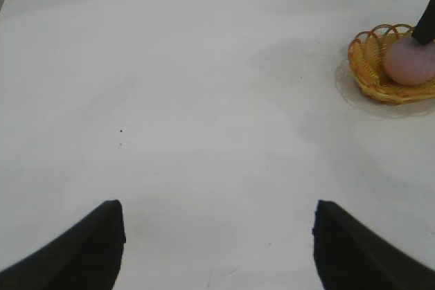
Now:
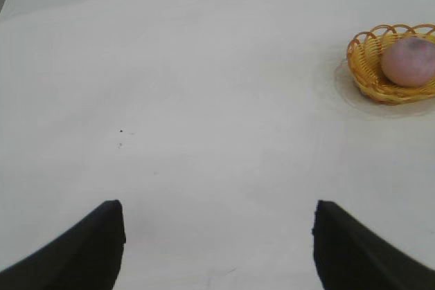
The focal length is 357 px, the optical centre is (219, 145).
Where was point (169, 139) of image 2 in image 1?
[169, 138]
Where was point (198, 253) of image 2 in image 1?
[198, 253]
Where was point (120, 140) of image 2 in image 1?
[120, 140]
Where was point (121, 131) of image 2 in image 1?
[121, 131]
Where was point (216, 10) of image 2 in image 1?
[217, 10]
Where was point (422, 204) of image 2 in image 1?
[424, 204]
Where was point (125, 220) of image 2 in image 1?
[125, 219]
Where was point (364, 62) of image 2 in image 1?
[365, 62]
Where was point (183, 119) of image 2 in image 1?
[184, 118]
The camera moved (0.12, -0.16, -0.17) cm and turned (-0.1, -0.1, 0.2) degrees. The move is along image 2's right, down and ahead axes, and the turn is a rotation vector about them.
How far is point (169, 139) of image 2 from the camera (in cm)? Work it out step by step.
Match in image 1: (169, 138)
Lens distortion: small
Corrected for the turn = (169, 138) rotated by (0.1, 0.1, -0.2) degrees = (170, 138)
Parallax in x = 170 − 169 = 1 px, too small to triangulate
Depth by eye ≈ 42.3 cm
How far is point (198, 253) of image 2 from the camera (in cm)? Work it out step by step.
Match in image 1: (198, 253)
Lens distortion: small
Corrected for the turn = (198, 253) rotated by (0.1, 0.1, -0.2) degrees = (199, 252)
Parallax in x = 199 − 198 = 1 px, too small to triangulate
Depth by eye ≈ 34.7 cm
